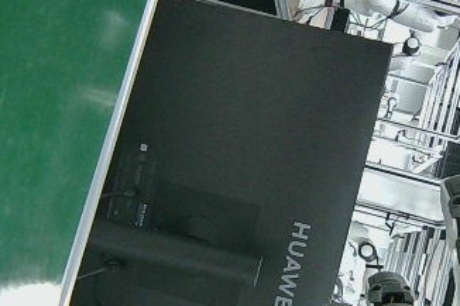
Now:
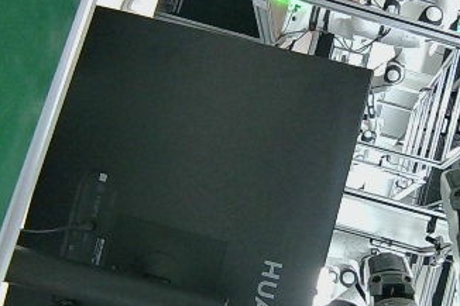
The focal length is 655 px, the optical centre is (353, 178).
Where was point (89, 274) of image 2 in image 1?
[134, 235]
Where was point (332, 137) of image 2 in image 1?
[353, 113]
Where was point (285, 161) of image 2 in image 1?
[312, 130]
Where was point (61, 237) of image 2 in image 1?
[107, 203]
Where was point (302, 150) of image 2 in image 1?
[328, 119]
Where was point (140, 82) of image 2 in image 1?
[176, 58]
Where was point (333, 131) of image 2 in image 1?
[354, 108]
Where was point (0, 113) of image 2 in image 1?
[97, 81]
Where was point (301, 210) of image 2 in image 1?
[327, 176]
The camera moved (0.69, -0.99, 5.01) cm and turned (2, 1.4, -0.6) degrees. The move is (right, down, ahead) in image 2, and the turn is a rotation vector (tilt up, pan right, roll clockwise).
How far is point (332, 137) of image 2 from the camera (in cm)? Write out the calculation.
In image 1: (353, 113)
Lens distortion: small
Without the rotation = (353, 113) rotated by (-2, -1.4, 0.6) degrees = (338, 136)
Shift in x = 338 - 332 = 6 px, too small to triangulate
Estimated depth: about 66.3 cm
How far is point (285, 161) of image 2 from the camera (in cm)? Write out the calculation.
In image 1: (312, 130)
Lens distortion: small
Without the rotation = (312, 130) rotated by (-2, -1.4, 0.6) degrees = (296, 152)
Shift in x = 296 - 285 = 11 px
Pixels from centre = 296 - 353 = -57 px
Depth = (focal length * move right - pixels from centre * move ahead) / shift = (655 * 0.69 - (-57) * 5.01) / 11 = (451.95 - (-285.57)) / 11 = 737.52 / 11 = 67.0 cm
